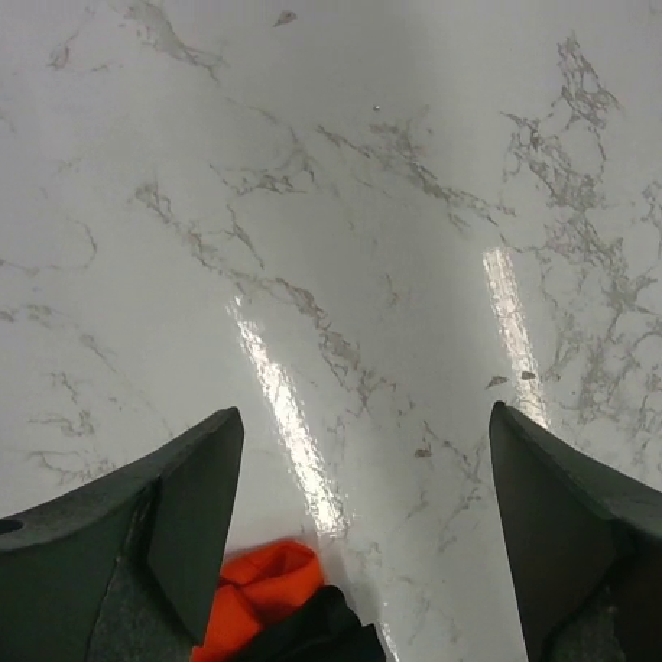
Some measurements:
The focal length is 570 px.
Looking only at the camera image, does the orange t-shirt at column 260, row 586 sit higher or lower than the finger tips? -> Lower.
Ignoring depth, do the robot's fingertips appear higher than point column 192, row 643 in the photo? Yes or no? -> Yes.
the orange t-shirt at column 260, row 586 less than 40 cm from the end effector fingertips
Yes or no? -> Yes.
